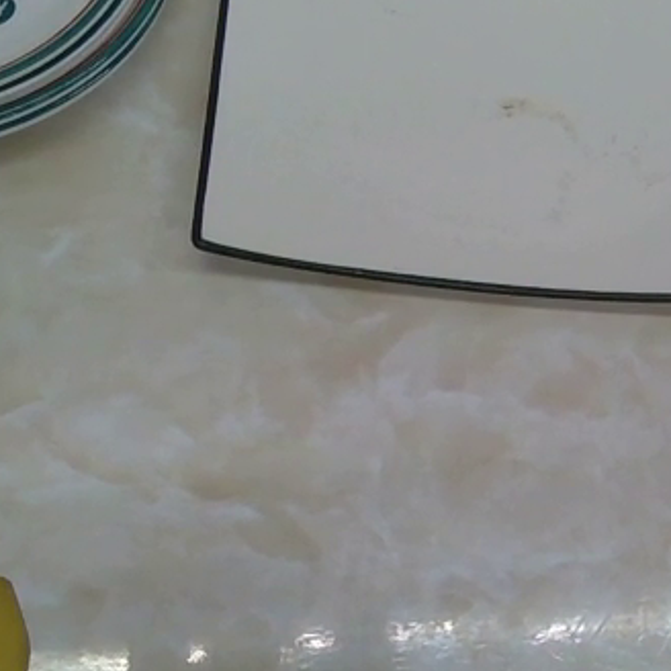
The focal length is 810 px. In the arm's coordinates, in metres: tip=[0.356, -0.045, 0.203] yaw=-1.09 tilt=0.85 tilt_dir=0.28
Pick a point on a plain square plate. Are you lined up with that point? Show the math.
Plain square plate: at (473, 78)
Spot straight below the gripper: (293, 638)
Gap right in the image ≈ 0.064 m
Gap up in the image ≈ 0.231 m
Image right, in the arm's axes = (cos(yaw), sin(yaw)) = (cos(-1.09), sin(-1.09)) = (0.462, -0.887)
Image up, in the arm's axes = (-sin(yaw), cos(yaw)) = (0.887, 0.462)
Move = gap right × image right + gap up × image up = 0.064 × (0.462, -0.887) + 0.231 × (0.887, 0.462) = (0.234, 0.050) m
Goal = tip + move = (0.356, -0.045) + (0.234, 0.050) = (0.590, 0.005) m
Distance to move = √(0.234² + 0.050²) = 0.239 m
Lined up (within 0.02 m)? 0.239 ≥ 0.02, so no
